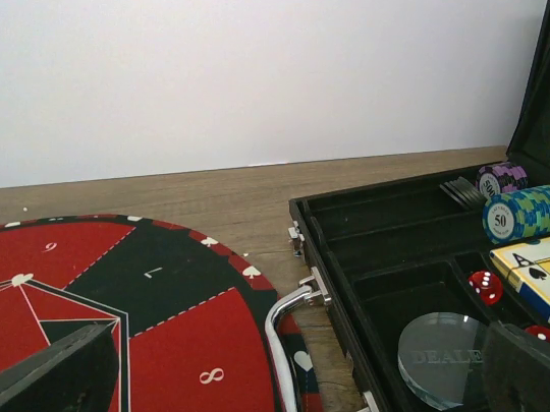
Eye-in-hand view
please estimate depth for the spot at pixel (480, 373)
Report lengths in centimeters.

19.5 cm.

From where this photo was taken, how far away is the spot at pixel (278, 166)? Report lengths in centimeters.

46.9 cm.

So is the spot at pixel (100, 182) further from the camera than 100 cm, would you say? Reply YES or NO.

NO.

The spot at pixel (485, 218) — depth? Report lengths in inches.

11.9 in.

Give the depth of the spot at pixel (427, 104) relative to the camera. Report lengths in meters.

0.463 m.

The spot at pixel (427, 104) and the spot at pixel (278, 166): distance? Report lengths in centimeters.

19.1 cm.

